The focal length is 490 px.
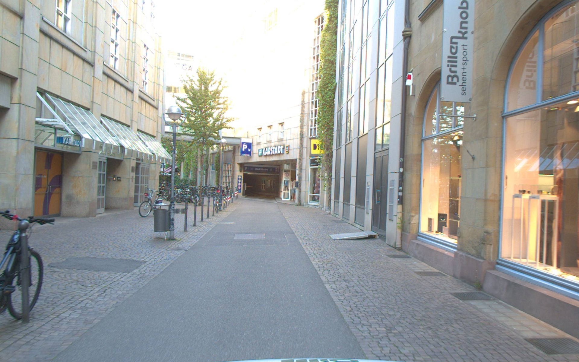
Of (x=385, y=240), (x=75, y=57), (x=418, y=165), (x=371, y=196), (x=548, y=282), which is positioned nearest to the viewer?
(x=548, y=282)

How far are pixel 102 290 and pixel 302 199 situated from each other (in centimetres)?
2770

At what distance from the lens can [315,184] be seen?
33.6 meters

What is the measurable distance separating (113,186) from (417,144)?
16.9 meters

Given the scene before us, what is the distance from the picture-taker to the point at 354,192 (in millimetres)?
18097

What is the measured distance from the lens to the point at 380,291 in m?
7.01

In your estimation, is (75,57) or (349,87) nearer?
(75,57)

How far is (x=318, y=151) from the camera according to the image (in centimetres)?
2875

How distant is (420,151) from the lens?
11.1 m

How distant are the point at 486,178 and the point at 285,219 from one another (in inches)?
545

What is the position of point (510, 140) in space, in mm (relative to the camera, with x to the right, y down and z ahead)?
(3236, -531, 7287)

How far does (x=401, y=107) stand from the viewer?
11898mm

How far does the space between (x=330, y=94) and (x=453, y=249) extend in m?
16.9

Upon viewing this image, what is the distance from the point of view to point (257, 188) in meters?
56.8

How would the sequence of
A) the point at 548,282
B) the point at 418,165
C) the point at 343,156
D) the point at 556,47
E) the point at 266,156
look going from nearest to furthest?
the point at 548,282, the point at 556,47, the point at 418,165, the point at 343,156, the point at 266,156

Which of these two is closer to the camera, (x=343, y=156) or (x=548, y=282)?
(x=548, y=282)

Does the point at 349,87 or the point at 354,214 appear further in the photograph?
the point at 349,87

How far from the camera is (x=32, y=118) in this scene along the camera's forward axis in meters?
13.6

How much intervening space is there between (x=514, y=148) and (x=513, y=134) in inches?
7.5

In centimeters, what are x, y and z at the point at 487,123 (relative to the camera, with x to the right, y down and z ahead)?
(293, -79, 737)

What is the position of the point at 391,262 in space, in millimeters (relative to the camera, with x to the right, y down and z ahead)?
(1946, 1600, 9709)

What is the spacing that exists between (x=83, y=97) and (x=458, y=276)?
14539 millimetres

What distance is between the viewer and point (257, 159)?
42.9m
